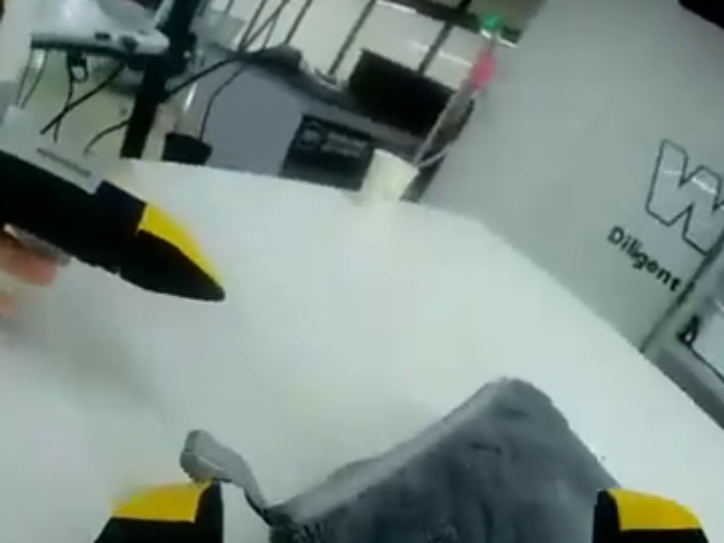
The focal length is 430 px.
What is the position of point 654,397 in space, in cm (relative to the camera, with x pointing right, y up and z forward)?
(48.2, -20.3, 55.9)

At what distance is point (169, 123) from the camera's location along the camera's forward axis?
2.642 meters

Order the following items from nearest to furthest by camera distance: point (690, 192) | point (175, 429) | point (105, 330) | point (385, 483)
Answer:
1. point (385, 483)
2. point (175, 429)
3. point (105, 330)
4. point (690, 192)

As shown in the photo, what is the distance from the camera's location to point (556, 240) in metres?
2.450

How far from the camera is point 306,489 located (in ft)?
0.599

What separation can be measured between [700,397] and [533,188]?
65.53 inches

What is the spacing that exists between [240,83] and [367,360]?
7.541 ft

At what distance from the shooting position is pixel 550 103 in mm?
2326

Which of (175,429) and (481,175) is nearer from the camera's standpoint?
(175,429)

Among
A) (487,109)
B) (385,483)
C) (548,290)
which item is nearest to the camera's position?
(385,483)

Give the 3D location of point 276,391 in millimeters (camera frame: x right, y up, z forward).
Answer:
(-50, -68, 233)

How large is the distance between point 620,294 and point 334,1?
4.201m

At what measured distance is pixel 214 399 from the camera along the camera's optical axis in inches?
8.09

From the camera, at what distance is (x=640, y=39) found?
6.338 feet

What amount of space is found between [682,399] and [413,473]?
2.695 feet

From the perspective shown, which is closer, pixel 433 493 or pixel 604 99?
pixel 433 493

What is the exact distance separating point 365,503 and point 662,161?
2708 millimetres

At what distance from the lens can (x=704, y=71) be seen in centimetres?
176.4

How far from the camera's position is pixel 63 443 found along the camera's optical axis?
13.7 cm

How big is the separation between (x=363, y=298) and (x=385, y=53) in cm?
405.9

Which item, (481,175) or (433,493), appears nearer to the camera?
(433,493)

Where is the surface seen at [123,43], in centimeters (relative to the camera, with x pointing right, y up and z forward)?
(-20.1, 19.2, 27.6)

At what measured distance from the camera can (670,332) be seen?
153.6 cm
